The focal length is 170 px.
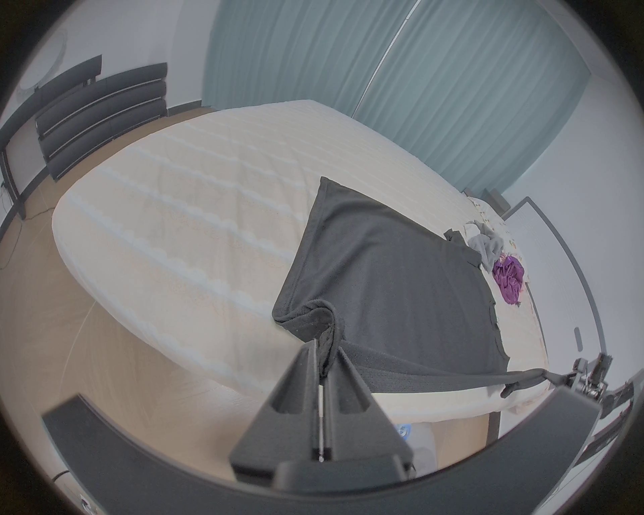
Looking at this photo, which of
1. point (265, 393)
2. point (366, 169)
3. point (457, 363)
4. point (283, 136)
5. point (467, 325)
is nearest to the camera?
point (265, 393)

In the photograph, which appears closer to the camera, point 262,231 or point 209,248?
point 209,248

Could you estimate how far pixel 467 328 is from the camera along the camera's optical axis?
10.75 inches

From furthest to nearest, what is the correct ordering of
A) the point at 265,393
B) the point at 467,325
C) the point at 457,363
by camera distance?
the point at 467,325 → the point at 457,363 → the point at 265,393

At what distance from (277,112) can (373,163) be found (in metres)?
0.444

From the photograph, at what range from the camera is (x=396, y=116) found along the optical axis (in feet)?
3.778

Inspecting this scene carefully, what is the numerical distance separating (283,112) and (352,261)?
0.736m

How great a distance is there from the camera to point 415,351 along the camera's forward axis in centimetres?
20.5

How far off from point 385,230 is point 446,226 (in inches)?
14.75

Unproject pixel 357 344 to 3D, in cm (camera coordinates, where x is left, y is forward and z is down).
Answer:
(-4.1, 18.1, 9.8)

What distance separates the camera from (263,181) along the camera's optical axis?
0.286 meters

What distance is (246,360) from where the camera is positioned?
0.147 m

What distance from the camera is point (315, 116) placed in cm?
70.7

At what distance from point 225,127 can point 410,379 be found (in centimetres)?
65.4

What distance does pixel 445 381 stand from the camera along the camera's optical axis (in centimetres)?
19.7

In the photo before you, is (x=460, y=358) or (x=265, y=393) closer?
(x=265, y=393)

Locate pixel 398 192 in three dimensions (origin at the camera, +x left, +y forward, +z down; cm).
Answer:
(-24.2, 49.7, -20.3)

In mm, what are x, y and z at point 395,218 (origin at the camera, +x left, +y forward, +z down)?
(-168, 370, -88)

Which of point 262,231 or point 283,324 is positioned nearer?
point 283,324

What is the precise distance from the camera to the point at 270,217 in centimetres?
24.9

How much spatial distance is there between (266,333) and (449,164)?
196.3cm

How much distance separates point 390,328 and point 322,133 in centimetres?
66.7

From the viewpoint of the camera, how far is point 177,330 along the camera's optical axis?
0.134m
